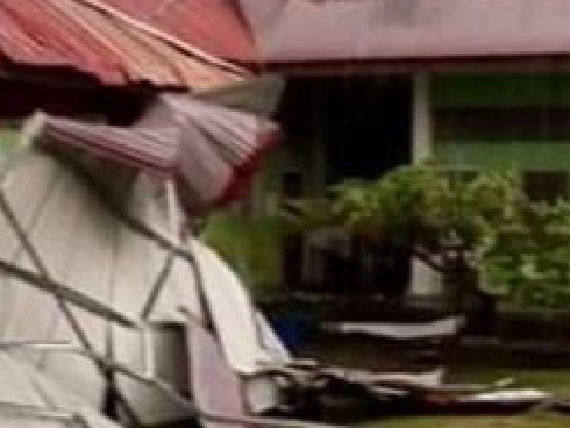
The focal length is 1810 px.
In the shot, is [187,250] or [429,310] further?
[429,310]

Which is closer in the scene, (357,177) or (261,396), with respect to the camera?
(261,396)

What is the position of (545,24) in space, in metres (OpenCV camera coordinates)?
(2.87, -2.09, 19.77)

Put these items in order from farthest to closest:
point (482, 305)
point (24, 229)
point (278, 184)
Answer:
point (278, 184)
point (482, 305)
point (24, 229)

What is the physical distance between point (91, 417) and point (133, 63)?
347cm

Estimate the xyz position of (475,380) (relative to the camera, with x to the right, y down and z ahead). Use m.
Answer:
(1.64, 1.43, 15.54)

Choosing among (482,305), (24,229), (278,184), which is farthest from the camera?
(278,184)

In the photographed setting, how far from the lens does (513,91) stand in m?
20.5

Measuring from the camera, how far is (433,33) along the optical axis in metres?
20.2

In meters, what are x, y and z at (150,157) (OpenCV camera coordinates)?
(-0.90, -0.38, 12.11)

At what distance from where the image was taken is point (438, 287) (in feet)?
67.3

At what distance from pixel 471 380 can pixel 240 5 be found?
7.77m

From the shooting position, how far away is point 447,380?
15333 mm

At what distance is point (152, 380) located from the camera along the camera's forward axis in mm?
11988

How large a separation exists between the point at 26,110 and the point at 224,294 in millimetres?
2365

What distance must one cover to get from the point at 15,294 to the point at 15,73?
1.55 meters

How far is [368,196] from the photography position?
57.8ft

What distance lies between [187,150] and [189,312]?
4.37ft

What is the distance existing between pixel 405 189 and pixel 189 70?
4066 millimetres

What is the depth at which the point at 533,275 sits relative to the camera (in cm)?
1722

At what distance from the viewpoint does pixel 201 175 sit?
539 inches

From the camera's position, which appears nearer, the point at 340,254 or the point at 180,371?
the point at 180,371

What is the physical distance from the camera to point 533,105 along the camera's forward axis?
2046 centimetres
